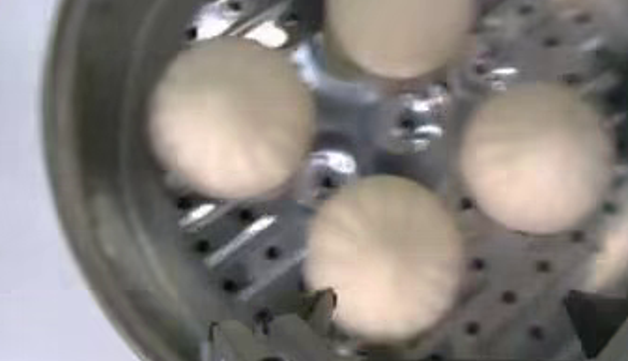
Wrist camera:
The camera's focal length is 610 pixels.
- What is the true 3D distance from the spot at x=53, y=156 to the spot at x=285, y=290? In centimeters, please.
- Straight line: 11.9 cm.
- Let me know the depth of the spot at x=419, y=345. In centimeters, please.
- Approximately 30.5 cm.
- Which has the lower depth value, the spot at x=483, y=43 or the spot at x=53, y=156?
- the spot at x=53, y=156
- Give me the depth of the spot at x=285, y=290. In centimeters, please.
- It's about 30.8 cm away.
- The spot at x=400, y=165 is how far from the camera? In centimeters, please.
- Somewhere near 31.3 cm.
